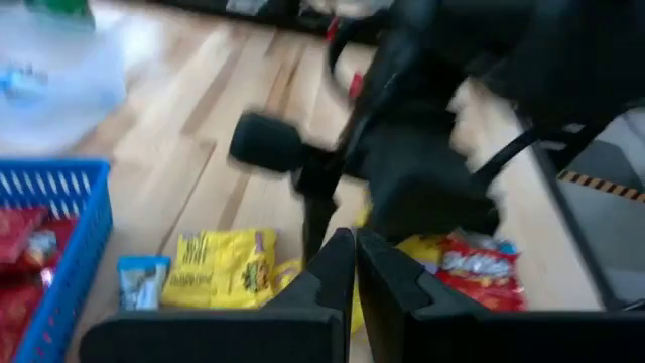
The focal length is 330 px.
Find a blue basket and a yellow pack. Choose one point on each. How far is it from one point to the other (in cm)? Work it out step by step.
Blue basket: pixel (61, 185), depth: about 22.7 cm
Yellow pack: pixel (220, 272), depth: about 22.2 cm
Gap across the image: about 12.8 cm
Depth gap = 22.7 - 22.2 = 0.5 cm
Total distance = sqrt(gap across the image^2 + depth gap^2) = sqrt(12.8^2 + 0.5^2) = 12.8 cm
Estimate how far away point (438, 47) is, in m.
0.157
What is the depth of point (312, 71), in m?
0.457
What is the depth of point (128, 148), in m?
0.309
